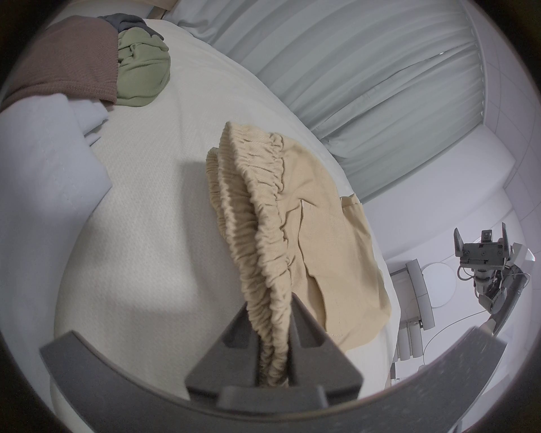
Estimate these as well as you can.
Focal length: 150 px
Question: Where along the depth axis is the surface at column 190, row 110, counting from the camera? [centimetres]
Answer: 13.0cm

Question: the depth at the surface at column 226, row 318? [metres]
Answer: 0.072m

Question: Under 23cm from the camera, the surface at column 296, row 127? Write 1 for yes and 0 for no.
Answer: 0

